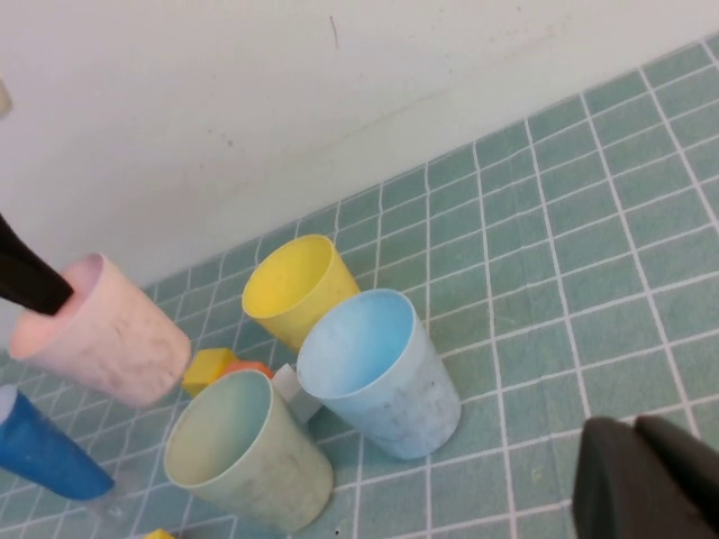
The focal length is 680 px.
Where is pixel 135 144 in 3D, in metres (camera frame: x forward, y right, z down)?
(0.672, -0.213, -0.133)

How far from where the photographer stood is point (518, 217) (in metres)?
0.532

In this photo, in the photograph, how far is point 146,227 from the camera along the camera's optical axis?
0.743 m

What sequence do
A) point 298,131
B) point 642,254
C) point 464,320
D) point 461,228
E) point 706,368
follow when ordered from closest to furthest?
point 706,368 < point 642,254 < point 464,320 < point 461,228 < point 298,131

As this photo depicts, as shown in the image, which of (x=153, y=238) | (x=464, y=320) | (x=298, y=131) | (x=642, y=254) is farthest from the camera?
(x=153, y=238)

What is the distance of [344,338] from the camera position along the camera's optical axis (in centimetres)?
43.2

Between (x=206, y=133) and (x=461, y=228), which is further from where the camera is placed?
(x=206, y=133)

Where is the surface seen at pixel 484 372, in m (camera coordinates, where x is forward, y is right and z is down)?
(0.445, 0.087, 0.061)

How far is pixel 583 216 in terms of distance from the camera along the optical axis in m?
0.497

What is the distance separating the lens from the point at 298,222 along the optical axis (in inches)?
27.84

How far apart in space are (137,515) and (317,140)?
36.5cm

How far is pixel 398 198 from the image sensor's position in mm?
639

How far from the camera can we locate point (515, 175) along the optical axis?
1.871ft

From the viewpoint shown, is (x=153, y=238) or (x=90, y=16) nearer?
(x=90, y=16)

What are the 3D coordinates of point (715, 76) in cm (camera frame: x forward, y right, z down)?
(52.3, 27.8, -15.5)

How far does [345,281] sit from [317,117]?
0.221m

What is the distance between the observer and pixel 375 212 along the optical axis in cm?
64.4

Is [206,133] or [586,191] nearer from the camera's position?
[586,191]

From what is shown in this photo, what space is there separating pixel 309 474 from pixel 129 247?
1.458 feet

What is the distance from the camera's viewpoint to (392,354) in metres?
0.438

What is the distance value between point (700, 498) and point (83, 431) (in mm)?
651

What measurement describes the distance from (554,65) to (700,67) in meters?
0.114

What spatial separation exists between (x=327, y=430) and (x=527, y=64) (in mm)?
356
